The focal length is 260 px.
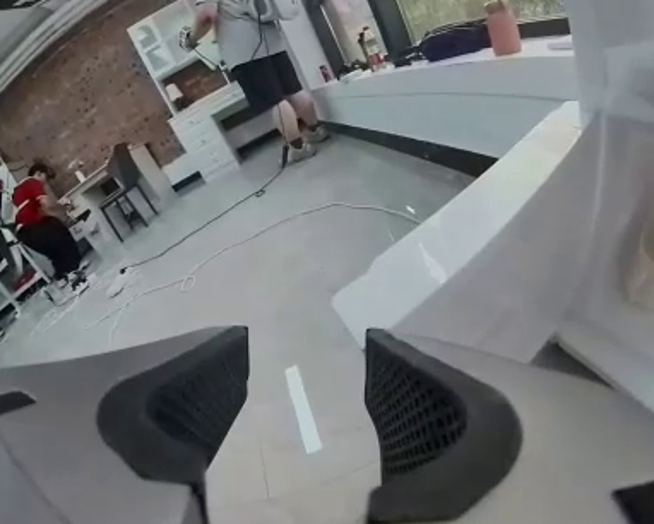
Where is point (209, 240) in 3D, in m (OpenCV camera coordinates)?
(-0.622, -0.099, 1.295)

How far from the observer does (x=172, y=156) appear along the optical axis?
247.9 centimetres

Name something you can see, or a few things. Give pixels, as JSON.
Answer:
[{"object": "door", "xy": [475, 228]}]

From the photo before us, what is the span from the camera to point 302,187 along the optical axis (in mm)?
1329

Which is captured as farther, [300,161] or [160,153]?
[160,153]

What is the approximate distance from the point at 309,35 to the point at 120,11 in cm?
228.3

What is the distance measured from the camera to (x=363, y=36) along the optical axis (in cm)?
95.2

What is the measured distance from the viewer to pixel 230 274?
985 millimetres

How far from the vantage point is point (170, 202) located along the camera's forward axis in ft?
7.97

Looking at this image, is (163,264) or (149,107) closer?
(163,264)

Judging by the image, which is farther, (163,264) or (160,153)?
(160,153)

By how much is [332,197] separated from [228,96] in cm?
186.7

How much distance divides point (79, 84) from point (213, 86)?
1663mm

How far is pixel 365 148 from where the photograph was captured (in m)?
1.38

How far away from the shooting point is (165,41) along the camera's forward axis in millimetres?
1766

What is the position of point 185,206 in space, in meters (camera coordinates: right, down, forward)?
(-1.247, -0.456, 2.050)

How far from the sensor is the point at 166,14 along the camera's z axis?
63.54 inches

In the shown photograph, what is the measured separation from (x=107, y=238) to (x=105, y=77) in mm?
1869
